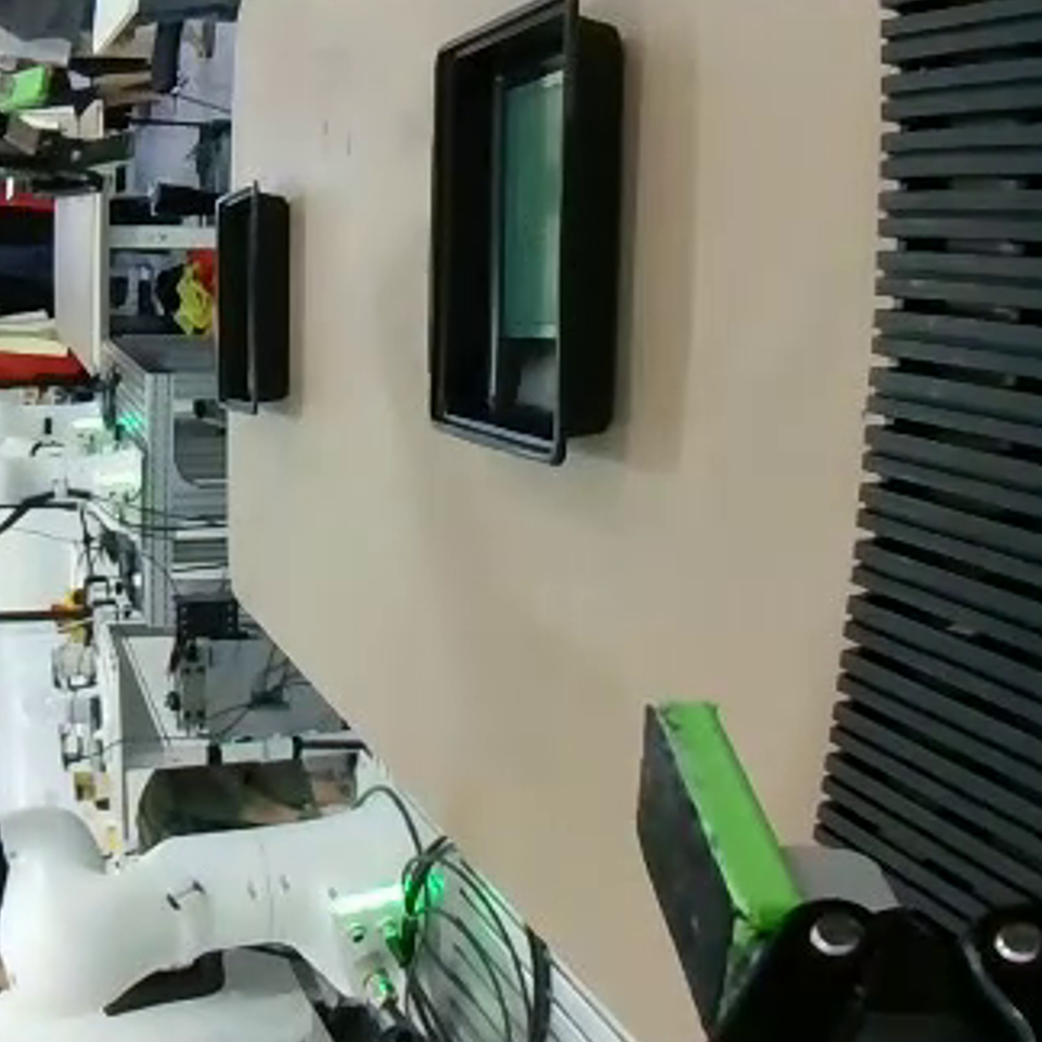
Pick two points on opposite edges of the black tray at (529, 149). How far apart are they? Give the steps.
True span ≈ 19.0 cm
Edges: (522, 451), (529, 7)
Apparent span = √((529 − 522)² + (451 − 7)²) = 444 px
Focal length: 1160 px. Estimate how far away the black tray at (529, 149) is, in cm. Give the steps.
Depth = focal length × true span ÷ apparent span = 1160 × 19.0 ÷ 444 = 49.6 cm
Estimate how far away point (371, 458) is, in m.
0.753
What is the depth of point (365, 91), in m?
0.743
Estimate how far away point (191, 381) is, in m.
2.671
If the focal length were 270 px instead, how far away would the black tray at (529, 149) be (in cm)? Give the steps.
Depth = focal length × true span ÷ apparent span = 270 × 19.0 ÷ 444 = 11.6 cm
